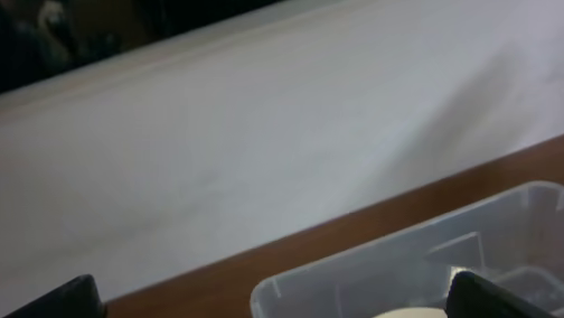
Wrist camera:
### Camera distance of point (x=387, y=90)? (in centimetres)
60.9 centimetres

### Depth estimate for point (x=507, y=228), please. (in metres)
0.457 metres

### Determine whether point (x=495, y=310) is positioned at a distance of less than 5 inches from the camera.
yes

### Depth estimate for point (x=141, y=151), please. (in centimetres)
57.3 centimetres

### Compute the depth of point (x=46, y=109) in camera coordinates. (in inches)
20.6 inches

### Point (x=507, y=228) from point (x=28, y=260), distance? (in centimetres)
74.4 centimetres

